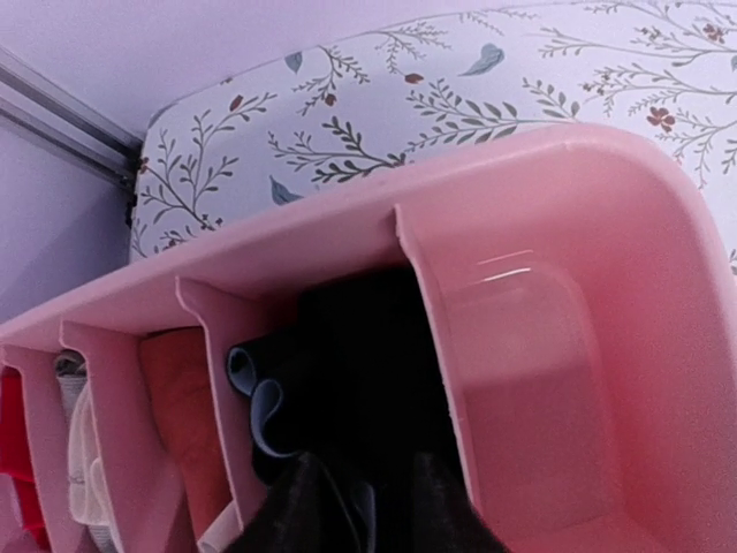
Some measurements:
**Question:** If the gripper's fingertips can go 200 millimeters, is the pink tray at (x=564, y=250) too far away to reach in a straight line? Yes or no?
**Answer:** No

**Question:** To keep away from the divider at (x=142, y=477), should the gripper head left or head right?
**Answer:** right

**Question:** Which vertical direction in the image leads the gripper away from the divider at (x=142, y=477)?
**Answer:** up

